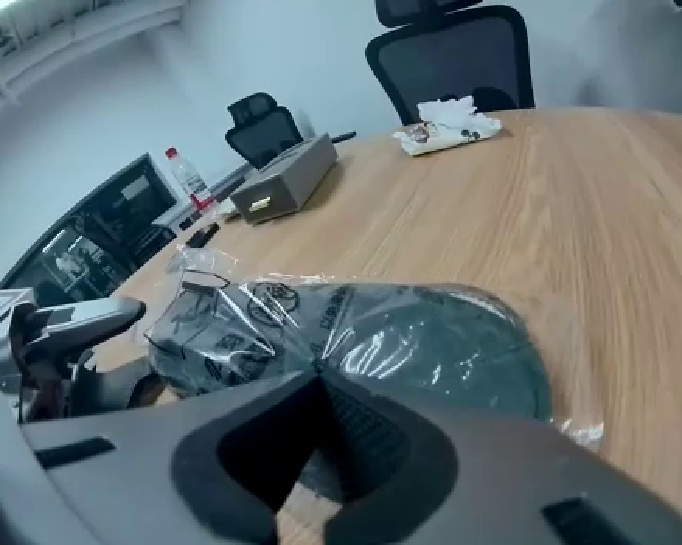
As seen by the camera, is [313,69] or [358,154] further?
[313,69]

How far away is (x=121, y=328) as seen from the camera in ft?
0.43

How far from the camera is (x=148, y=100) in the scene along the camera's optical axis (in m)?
1.57

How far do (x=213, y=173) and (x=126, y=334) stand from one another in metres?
2.55

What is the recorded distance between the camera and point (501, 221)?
175 millimetres

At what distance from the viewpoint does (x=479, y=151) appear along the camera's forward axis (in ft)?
0.91

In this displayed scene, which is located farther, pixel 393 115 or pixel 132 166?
pixel 132 166

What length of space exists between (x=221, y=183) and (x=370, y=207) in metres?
1.65

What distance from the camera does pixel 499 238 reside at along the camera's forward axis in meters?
0.16

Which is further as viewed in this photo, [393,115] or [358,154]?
[393,115]

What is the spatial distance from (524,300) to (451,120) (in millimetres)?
320

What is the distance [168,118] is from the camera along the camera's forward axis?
5.830 feet

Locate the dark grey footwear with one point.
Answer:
[427,331]

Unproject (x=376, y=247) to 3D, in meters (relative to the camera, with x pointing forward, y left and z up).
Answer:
(0.215, -0.033, 0.023)

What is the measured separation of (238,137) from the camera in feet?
4.13

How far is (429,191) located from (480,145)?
144mm

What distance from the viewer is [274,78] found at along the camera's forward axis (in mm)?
1368

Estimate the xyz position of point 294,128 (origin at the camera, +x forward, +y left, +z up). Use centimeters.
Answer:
(145.9, 31.5, 101.6)
